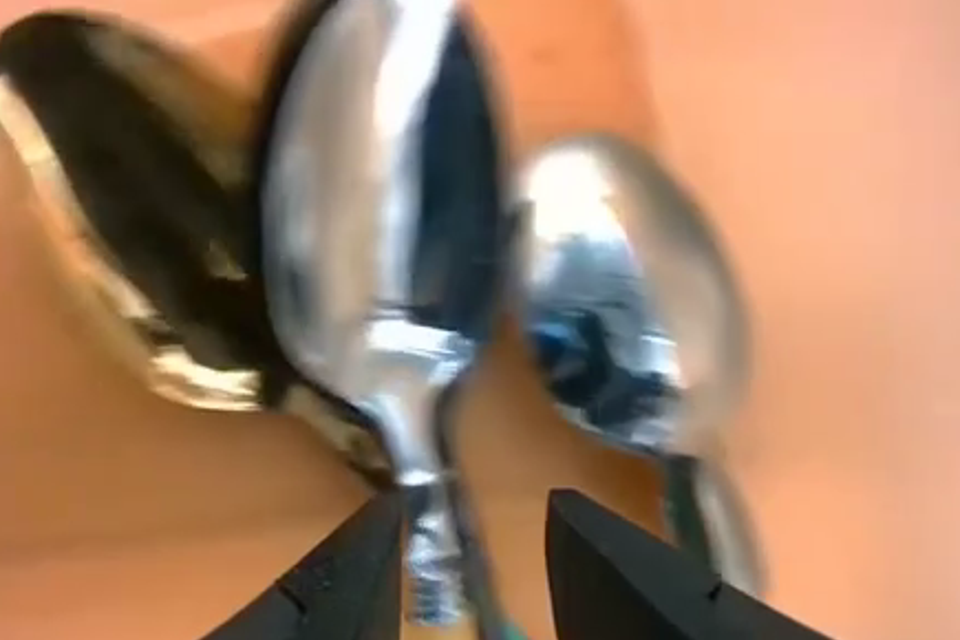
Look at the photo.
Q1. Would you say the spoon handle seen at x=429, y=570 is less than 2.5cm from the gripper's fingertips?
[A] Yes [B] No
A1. [A] Yes

